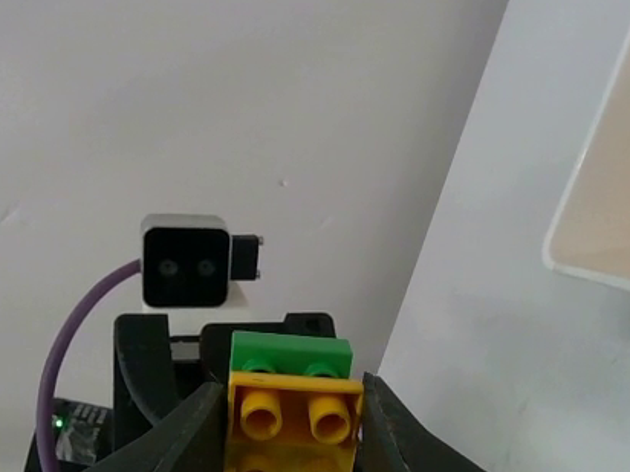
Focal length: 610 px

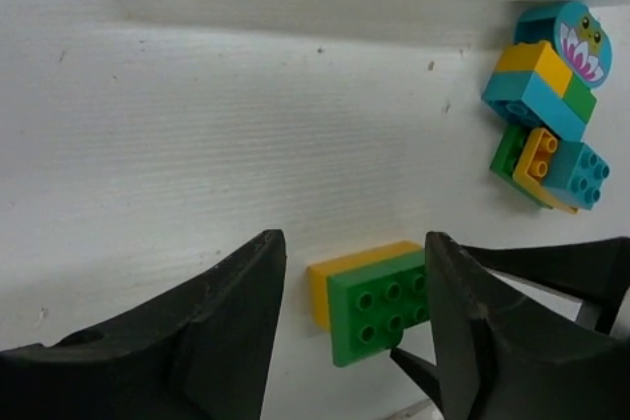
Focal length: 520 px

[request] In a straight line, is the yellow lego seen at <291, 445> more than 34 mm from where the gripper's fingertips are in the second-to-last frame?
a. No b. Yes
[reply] a
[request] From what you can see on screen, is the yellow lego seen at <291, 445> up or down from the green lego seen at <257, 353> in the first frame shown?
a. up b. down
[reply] b
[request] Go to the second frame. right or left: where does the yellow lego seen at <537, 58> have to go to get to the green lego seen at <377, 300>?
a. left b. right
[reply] a
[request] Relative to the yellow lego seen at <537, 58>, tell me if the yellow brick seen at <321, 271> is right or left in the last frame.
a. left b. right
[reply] a
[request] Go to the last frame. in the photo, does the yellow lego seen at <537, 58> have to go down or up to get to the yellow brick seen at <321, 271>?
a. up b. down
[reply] b
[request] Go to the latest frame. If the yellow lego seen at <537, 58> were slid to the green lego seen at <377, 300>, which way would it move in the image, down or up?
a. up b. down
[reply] b
